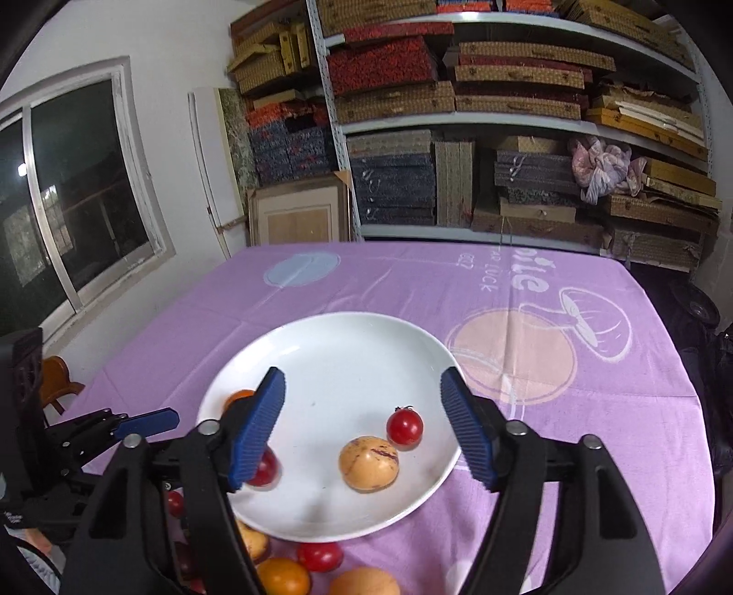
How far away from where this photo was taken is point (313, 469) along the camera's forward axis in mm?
207

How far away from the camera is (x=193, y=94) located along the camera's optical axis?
0.990m

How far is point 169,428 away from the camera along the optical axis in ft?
0.567

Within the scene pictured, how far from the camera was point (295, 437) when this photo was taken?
238mm

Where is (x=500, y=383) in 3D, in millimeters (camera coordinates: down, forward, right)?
(85, 257, 142)

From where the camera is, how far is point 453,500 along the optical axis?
0.167 m

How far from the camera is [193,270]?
130.9cm

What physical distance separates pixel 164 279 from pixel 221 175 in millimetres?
656

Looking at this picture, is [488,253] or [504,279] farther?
[488,253]

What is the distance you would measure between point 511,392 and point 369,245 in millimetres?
443

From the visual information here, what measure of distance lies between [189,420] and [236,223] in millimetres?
1462

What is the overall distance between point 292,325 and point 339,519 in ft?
0.761

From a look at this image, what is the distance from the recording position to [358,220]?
1380 millimetres

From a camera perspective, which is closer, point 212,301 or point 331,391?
point 331,391

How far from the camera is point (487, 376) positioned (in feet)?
0.885

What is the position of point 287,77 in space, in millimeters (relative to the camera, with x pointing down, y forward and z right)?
(-1215, 1126, -405)

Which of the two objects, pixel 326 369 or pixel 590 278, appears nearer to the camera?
pixel 326 369

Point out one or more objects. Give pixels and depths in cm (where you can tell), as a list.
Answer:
- yellow fruit [369,463]: 17.5 cm
- plum [264,468]
- plate [348,348]: 32.4 cm
- tomato [404,426]: 20.5 cm
